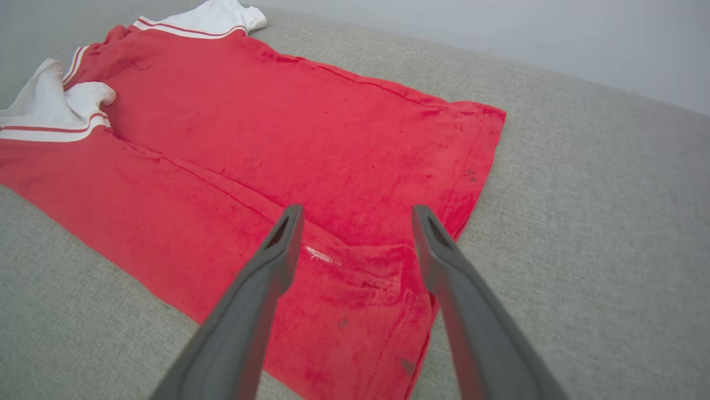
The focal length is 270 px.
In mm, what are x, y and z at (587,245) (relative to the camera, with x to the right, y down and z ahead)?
(155, 34, 176)

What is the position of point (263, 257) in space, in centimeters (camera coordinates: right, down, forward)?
(-2.7, 1.8, 8.0)

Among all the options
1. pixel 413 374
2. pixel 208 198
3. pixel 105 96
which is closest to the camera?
pixel 413 374

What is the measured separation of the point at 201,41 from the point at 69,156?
0.604 feet

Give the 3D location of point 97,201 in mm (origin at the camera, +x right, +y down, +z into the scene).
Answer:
(-198, 5, 203)

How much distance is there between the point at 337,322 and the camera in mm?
157

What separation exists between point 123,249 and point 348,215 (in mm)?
159

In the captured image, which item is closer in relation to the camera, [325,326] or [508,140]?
[325,326]

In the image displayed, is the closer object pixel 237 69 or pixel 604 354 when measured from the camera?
pixel 604 354

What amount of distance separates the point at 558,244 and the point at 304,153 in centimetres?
19.1

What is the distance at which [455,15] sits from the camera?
0.423 meters

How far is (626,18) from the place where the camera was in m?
0.333

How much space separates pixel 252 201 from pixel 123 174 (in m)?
0.113

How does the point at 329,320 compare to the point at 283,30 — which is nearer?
the point at 329,320

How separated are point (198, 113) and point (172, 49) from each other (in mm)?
131

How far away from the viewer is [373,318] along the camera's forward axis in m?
0.157

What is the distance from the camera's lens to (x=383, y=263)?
17.0cm

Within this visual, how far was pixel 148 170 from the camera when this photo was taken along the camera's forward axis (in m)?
0.209

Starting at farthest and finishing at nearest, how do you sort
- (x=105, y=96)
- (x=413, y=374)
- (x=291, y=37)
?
(x=291, y=37) → (x=105, y=96) → (x=413, y=374)

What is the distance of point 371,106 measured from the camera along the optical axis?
0.794ft

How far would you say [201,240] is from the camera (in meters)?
0.184

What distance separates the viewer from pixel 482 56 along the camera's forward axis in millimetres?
298

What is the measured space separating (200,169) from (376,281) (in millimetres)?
158
